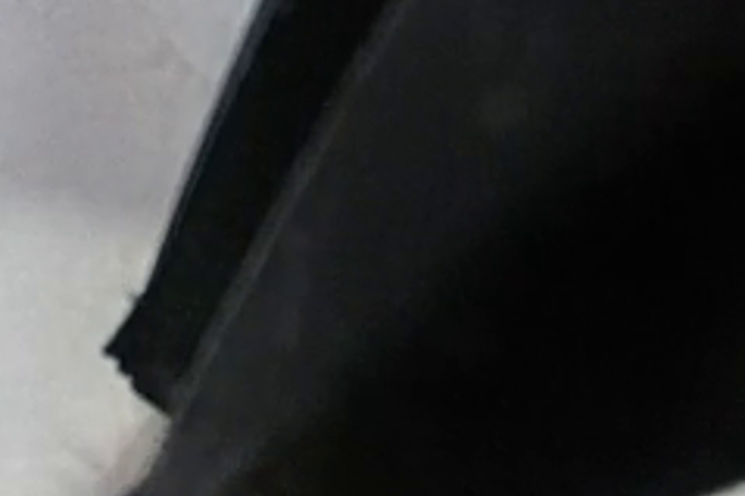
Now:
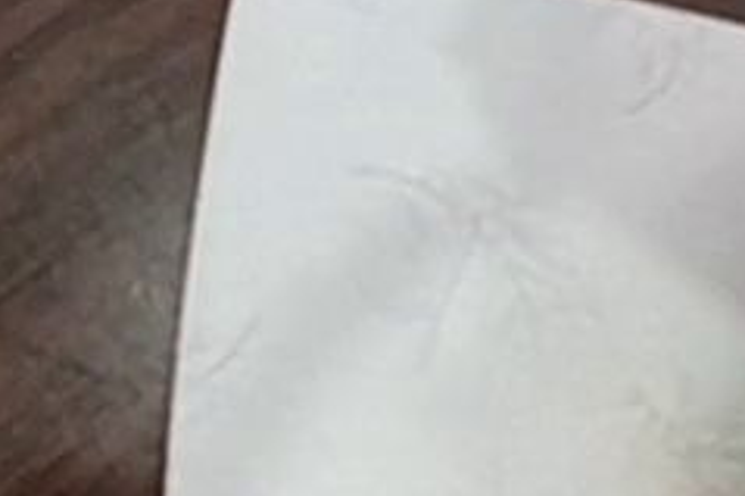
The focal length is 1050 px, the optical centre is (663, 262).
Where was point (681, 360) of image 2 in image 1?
[207, 12]
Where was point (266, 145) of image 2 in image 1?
out of view
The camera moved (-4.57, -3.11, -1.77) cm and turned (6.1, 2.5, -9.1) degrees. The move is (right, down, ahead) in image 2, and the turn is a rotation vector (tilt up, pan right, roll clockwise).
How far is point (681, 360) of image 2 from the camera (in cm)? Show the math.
Match in image 1: (207, 12)
Lens distortion: too large to triangulate
Depth: about 11.0 cm
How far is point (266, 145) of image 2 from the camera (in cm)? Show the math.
Match in image 1: out of view, so can't triangulate
Depth: about 9.6 cm
